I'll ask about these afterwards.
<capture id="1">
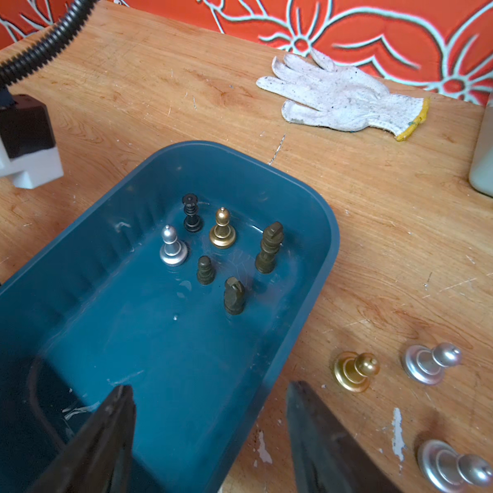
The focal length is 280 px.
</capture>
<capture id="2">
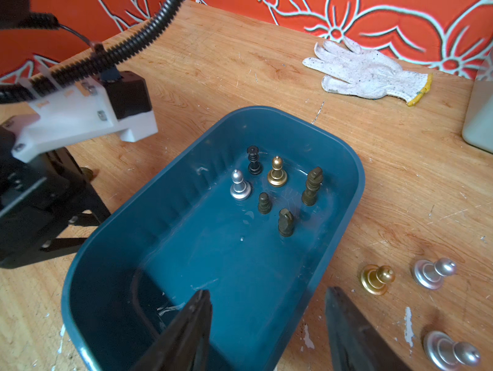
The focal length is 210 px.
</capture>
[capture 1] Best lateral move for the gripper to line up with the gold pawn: right.
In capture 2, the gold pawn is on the right.
